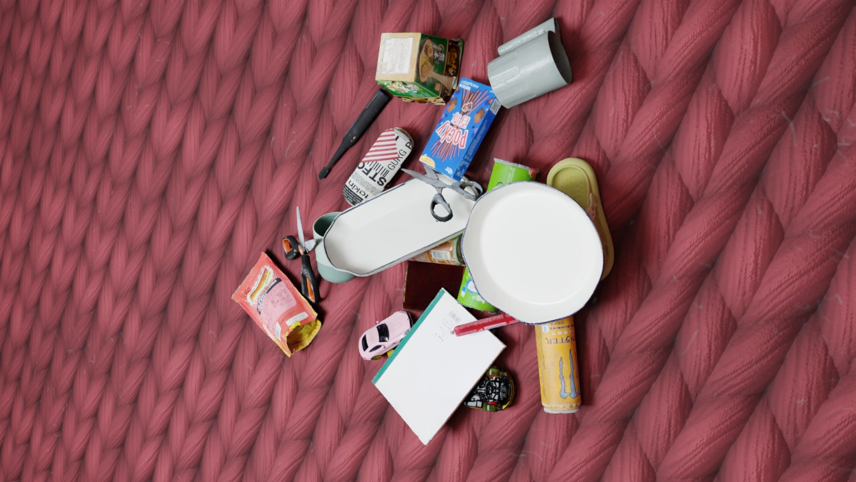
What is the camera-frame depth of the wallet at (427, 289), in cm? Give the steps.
Opposite edges: (404, 286), (460, 286)
True size parallel to the image plane ≈ 9.6 cm
Size in the image = 460 - 404 = 56 px
Focal length ≈ 610 px
Distance from the camera = focal length · true size / size in the image = 610 · 9.6 / 56 = 104.6 cm
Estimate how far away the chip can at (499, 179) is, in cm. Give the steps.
Opposite edges: (516, 164), (476, 309)
True size parallel to the image plane ≈ 23.6 cm
Size in the image = √((516 - 476)² + (309 - 164)²) = 150 px
Distance from the camera = focal length · true size / size in the image = 610 · 23.6 / 150 = 96.0 cm
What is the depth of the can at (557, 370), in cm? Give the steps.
Opposite edges: (554, 321), (563, 413)
True size parallel to the image plane ≈ 13.8 cm
Size in the image = √((563 - 554)² + (413 - 321)²) = 92 px
Distance from the camera = focal length · true size / size in the image = 610 · 13.8 / 92 = 91.5 cm
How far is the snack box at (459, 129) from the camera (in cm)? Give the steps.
Opposite edges: (485, 85), (438, 172)
True size parallel to the image plane ≈ 16.1 cm
Size in the image = √((485 - 438)² + (172 - 85)²) = 99 px
Distance from the camera = focal length · true size / size in the image = 610 · 16.1 / 99 = 99.2 cm
